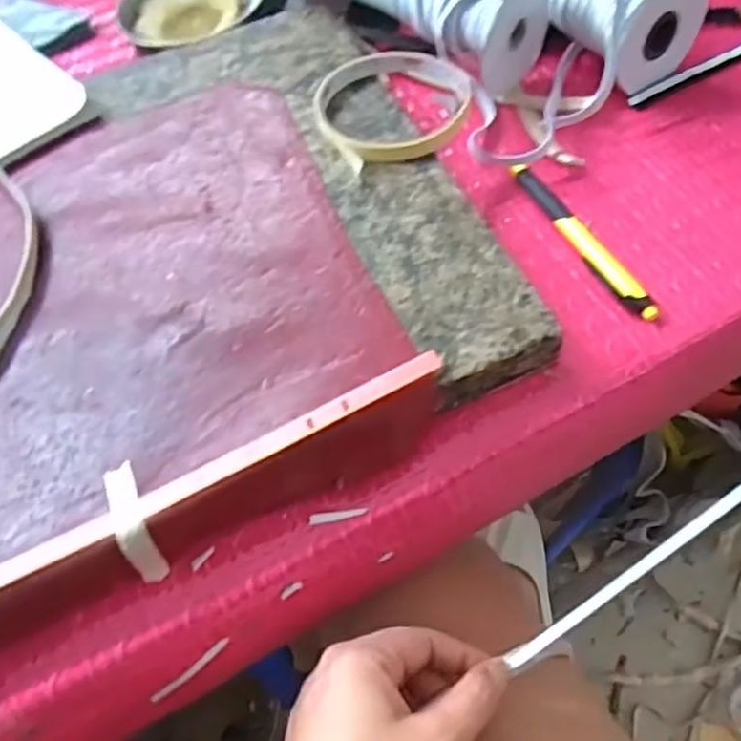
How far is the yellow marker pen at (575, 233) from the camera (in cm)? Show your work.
Opposite edges: (511, 167), (655, 320)
Physical size parallel to the image plane: about 11.0 cm
Size in the image = sqrt((655 - 511)^2 + (320 - 167)^2) = 210 px
Focal length: about 690 px
Distance from the camera = focal length * physical size / size in the image = 690 * 11.0 / 210 = 36.1 cm
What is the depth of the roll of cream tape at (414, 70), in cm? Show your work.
Opposite edges: (312, 105), (470, 105)
Physical size parallel to the image plane: about 8.8 cm
Size in the image = 470 - 312 = 158 px
Distance from the camera = focal length * physical size / size in the image = 690 * 8.8 / 158 = 38.4 cm
